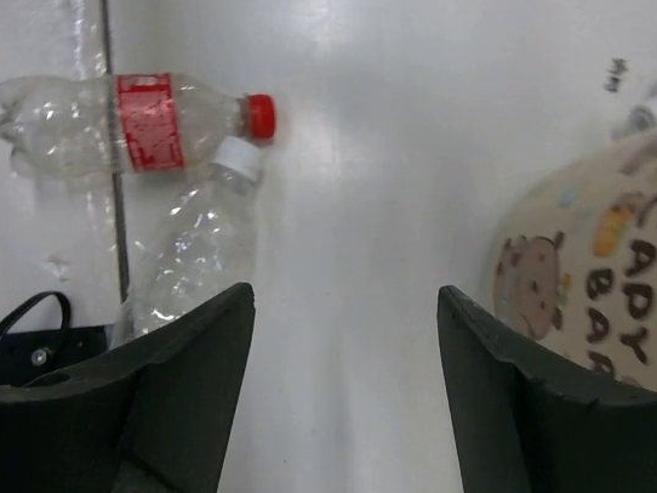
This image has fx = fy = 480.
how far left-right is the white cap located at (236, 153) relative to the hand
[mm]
Left 75 millimetres
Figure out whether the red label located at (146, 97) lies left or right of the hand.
Left
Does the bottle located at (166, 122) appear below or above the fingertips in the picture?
Above
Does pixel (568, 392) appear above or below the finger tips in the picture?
Below
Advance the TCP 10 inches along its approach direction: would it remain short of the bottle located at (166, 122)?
No
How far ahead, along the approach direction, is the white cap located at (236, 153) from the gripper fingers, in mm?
About 151 millimetres
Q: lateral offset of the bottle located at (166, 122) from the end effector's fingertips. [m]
Left 0.112 metres
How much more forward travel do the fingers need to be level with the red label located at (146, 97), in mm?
About 159 millimetres
